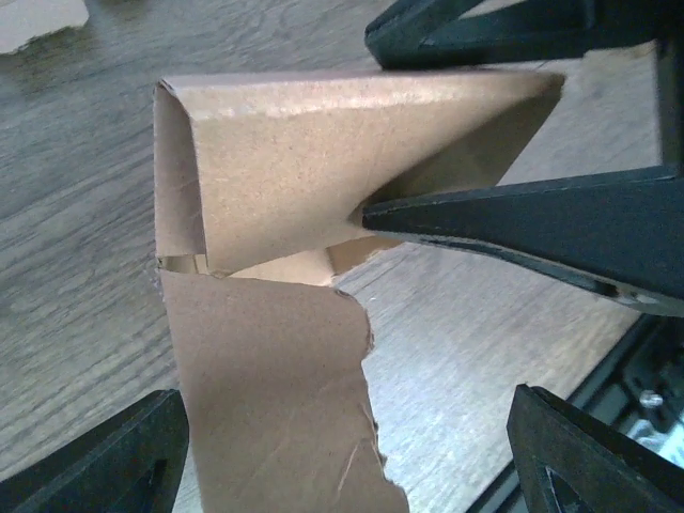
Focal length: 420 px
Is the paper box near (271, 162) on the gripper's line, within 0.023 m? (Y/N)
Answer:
N.
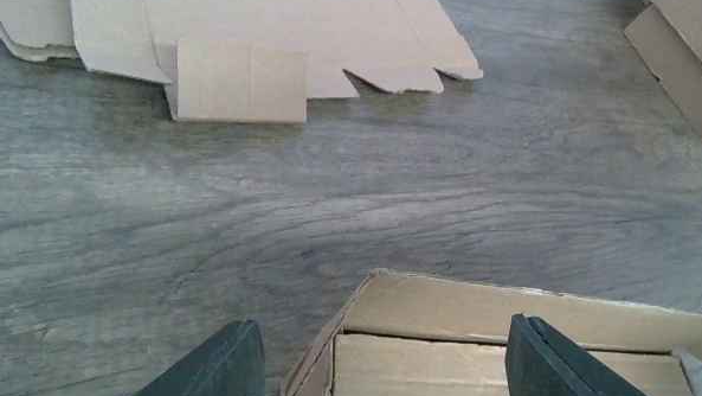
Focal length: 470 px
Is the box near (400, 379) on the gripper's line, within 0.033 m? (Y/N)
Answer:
N.
